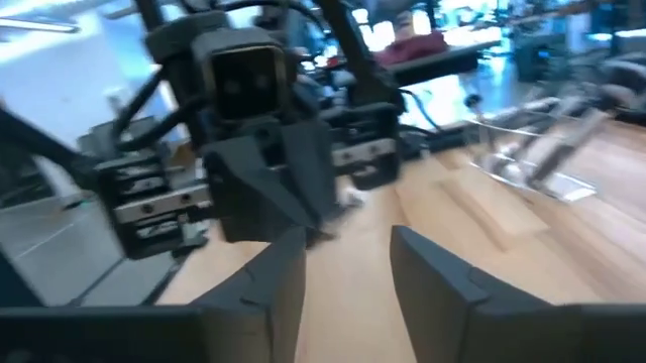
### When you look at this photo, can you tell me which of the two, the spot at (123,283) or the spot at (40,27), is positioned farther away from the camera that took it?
the spot at (40,27)

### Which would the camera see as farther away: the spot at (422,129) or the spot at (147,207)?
the spot at (422,129)

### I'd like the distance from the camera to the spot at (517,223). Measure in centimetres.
36.5cm

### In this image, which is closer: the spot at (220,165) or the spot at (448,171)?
the spot at (220,165)

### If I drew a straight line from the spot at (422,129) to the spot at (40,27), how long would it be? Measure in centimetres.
461.0cm

